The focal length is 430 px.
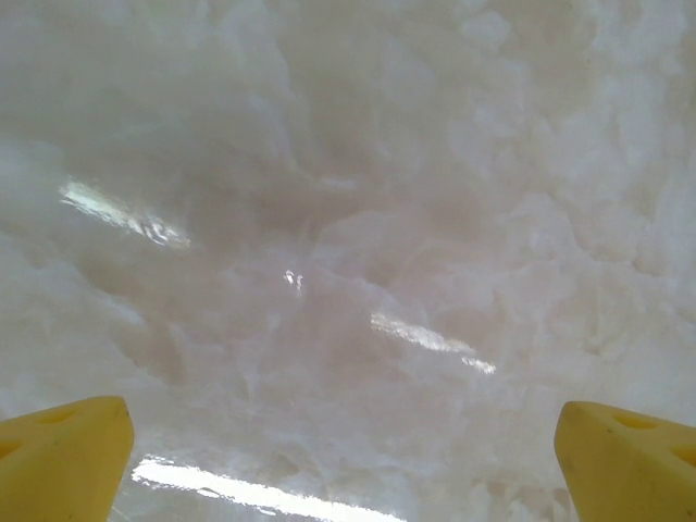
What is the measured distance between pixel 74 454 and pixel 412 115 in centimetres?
14.7

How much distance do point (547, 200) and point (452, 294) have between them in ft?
0.191

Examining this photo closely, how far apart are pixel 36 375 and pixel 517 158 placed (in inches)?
7.66

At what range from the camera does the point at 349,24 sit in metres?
0.154

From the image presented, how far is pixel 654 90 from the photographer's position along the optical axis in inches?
7.48

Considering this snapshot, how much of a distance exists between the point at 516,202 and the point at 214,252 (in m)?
0.122

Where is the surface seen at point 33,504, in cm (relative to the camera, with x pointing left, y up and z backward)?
(4.8, -3.8, -6.7)

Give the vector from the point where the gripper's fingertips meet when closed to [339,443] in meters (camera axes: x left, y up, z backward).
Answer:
(0.001, -0.036, -0.075)

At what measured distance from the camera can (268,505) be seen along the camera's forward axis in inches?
6.44

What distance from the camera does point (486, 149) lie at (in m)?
0.172

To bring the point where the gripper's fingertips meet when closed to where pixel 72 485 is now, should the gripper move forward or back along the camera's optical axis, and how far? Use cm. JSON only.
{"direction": "back", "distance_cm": 1.8}

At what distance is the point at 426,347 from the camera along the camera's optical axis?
0.174 meters

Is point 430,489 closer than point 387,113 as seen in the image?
No

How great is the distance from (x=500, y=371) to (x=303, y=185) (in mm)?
115

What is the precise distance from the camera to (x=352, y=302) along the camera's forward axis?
16.4 cm

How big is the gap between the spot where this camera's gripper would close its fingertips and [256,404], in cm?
7.5

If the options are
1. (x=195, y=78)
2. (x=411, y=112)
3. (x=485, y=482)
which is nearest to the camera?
(x=195, y=78)

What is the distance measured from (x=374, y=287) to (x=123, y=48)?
11.8 centimetres

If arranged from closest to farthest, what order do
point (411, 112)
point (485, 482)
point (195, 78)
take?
point (195, 78), point (411, 112), point (485, 482)

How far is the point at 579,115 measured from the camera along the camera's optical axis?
18.1 cm

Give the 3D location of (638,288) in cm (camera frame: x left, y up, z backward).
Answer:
(-14.0, -1.1, -19.9)

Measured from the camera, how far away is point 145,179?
0.142 m

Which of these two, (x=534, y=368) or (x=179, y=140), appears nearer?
(x=179, y=140)

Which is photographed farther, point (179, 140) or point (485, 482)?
point (485, 482)

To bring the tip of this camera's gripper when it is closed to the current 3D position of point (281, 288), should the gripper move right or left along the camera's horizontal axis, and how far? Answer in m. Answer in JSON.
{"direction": "left", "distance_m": 0.023}

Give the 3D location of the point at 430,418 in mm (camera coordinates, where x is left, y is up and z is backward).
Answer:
(-37, -64, -178)

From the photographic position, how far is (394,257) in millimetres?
167
